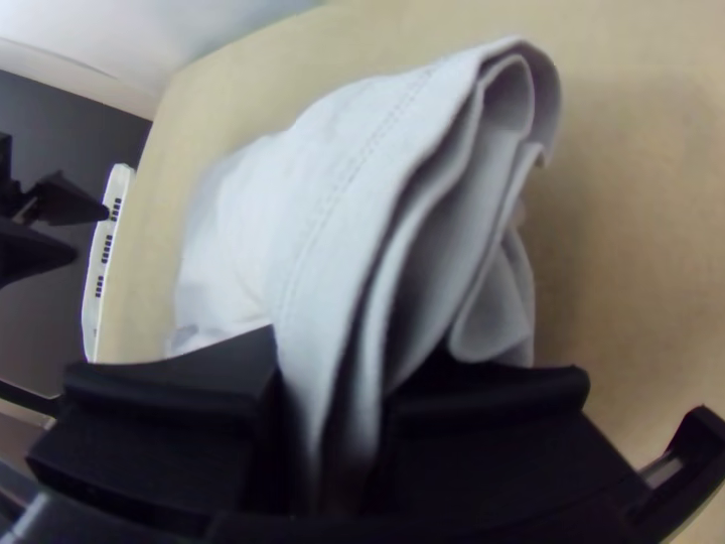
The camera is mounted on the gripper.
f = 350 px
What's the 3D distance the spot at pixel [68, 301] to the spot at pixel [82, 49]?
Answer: 40.2in.
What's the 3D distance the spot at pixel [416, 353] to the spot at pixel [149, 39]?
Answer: 27.8in.
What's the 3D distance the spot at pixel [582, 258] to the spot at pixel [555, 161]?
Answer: 1.8in.
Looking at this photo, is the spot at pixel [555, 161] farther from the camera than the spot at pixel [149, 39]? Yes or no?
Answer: No.
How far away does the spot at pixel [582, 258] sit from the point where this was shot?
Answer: 5.0in.
